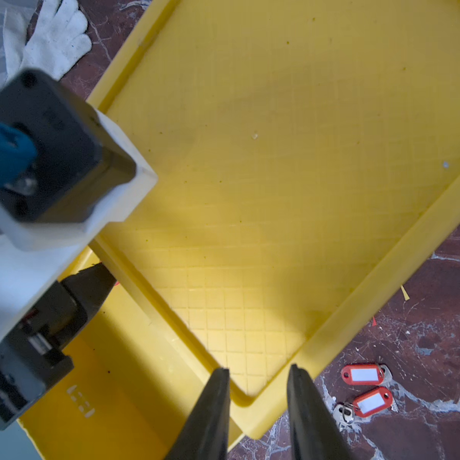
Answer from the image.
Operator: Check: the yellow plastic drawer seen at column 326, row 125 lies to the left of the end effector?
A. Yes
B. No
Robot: B.
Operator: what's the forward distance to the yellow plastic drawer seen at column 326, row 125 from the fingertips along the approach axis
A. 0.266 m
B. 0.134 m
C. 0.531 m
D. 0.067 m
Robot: D.
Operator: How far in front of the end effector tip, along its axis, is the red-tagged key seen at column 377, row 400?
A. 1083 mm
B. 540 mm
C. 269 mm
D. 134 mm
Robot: D.
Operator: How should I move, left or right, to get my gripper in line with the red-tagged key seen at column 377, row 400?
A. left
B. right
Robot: B.
